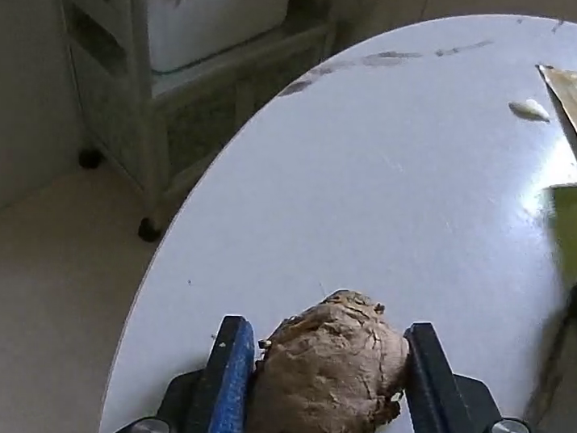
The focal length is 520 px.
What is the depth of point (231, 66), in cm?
77.6
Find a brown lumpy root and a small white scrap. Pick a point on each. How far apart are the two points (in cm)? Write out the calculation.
Brown lumpy root: pixel (329, 372), depth ≈ 10.7 cm
Small white scrap: pixel (526, 109), depth ≈ 23.9 cm
Gap across the image ≈ 13.2 cm
Depth gap = 23.9 - 10.7 = 13.2 cm
Straight-line distance = √(gap across the image² + depth gap²) = √(13.2² + 13.2²) = 18.7 cm
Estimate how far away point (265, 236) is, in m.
0.168
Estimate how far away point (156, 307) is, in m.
0.146
